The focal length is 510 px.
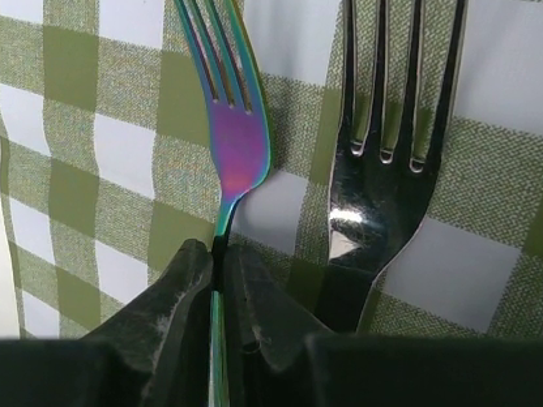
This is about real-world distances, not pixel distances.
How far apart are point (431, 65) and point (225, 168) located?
0.182 feet

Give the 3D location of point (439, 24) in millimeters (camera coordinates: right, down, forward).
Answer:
(34, -36, 105)

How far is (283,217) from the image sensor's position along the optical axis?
0.456 feet

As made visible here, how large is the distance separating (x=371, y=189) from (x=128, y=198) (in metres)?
0.084

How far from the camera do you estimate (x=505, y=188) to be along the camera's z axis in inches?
4.31

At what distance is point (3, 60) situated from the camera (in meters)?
0.175

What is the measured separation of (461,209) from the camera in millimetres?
115

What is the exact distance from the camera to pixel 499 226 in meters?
0.112

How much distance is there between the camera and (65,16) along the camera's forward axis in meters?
0.154

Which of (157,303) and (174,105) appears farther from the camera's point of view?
(174,105)

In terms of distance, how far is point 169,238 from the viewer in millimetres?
163

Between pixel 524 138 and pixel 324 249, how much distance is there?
54mm

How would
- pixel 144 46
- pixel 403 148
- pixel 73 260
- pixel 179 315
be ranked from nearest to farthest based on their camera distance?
pixel 179 315 < pixel 403 148 < pixel 144 46 < pixel 73 260

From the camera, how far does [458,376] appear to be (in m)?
0.033

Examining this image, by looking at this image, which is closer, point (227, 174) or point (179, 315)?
point (179, 315)

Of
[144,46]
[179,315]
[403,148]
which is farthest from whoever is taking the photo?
[144,46]

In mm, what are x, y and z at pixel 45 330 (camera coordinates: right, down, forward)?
(-102, 57, 223)

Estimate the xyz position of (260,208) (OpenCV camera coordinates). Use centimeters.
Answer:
(-0.3, 0.1, 14.2)

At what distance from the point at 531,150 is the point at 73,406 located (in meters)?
0.100

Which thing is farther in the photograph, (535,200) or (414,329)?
(414,329)

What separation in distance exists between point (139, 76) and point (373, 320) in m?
0.095

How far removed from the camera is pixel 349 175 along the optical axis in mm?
124

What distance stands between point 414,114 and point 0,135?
160 mm
